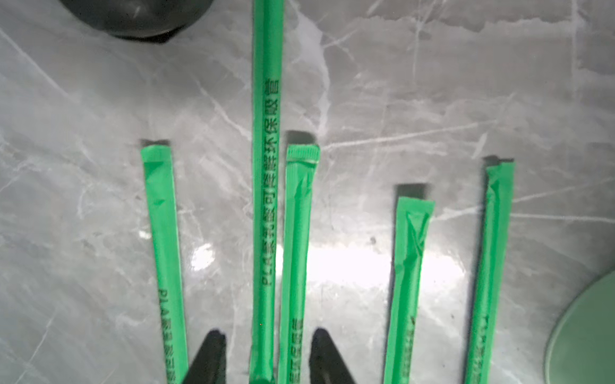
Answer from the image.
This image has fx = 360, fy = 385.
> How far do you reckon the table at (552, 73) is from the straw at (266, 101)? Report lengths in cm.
11.2 cm
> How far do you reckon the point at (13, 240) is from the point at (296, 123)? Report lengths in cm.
14.9 cm
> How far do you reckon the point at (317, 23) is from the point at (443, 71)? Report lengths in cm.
5.3 cm
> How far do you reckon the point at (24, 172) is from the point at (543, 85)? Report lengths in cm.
22.5 cm
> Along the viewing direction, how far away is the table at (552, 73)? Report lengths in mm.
144 mm
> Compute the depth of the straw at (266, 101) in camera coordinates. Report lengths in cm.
14.4 cm
